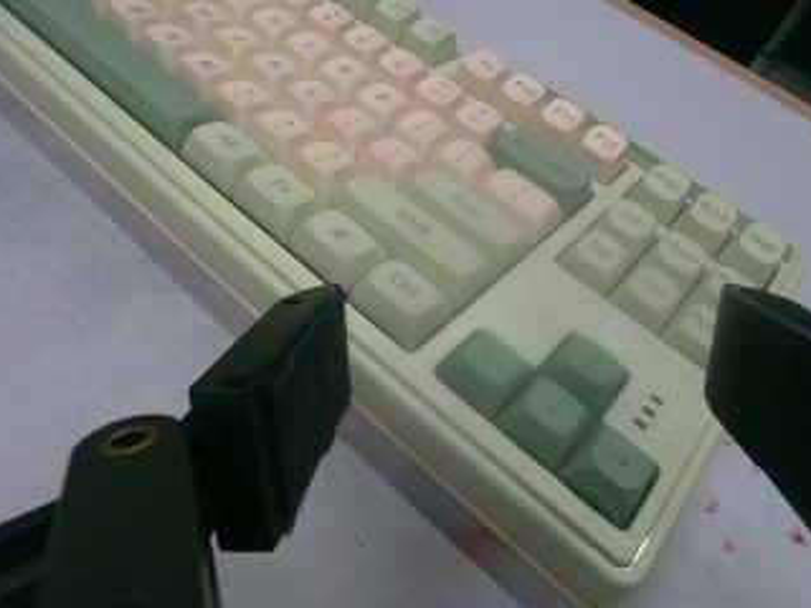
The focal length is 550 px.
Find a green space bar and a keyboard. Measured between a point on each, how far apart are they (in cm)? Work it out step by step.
Green space bar: at (133, 82), depth ≈ 16.4 cm
Keyboard: at (338, 148), depth ≈ 16.8 cm
Offset across the image ≈ 6.4 cm
Depth offset = 16.8 - 16.4 = 0.4 cm
Total distance = √(offset across the image² + depth offset²) = √(6.4² + 0.4²) = 6.4 cm
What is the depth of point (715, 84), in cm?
37.2
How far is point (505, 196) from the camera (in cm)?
17.4
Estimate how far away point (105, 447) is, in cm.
6.4
